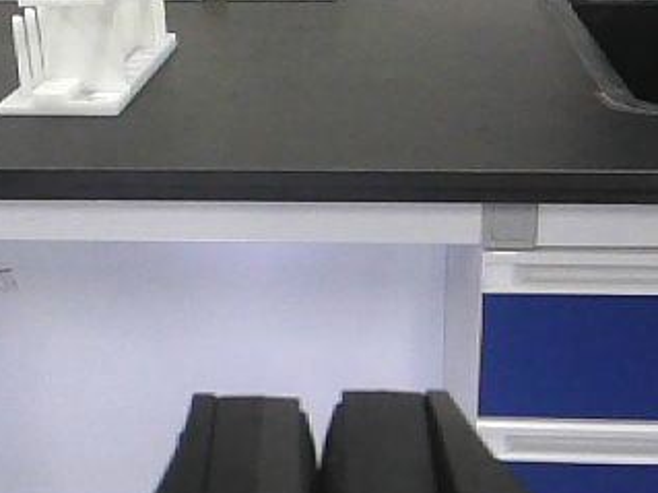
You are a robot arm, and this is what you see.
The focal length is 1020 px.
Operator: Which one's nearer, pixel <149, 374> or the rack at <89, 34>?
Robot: The rack at <89, 34>.
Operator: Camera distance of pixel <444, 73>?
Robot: 0.89 metres.
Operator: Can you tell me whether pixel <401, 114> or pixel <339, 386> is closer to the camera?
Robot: Pixel <401, 114>.
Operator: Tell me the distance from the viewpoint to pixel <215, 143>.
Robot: 0.75 metres.
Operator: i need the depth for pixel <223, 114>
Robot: 0.80 metres.
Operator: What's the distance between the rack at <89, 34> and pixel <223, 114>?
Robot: 0.13 metres.
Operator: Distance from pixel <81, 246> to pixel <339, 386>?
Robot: 0.35 metres.
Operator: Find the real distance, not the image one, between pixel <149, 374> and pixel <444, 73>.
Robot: 0.57 metres.
